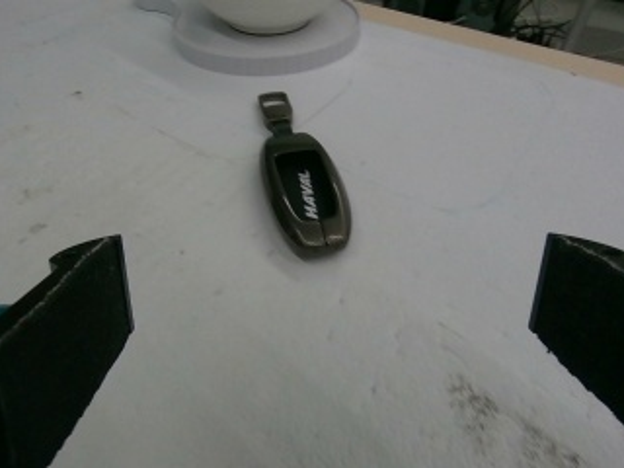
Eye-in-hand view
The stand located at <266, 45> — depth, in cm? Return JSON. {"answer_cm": 33.6}
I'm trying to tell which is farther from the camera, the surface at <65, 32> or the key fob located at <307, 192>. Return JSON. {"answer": "surface at <65, 32>"}
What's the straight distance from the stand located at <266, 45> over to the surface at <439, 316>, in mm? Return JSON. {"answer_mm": 255}
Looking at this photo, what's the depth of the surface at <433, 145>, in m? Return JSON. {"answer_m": 0.272}
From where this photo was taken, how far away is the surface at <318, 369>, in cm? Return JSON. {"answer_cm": 16.8}
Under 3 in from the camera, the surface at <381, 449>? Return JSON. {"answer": false}
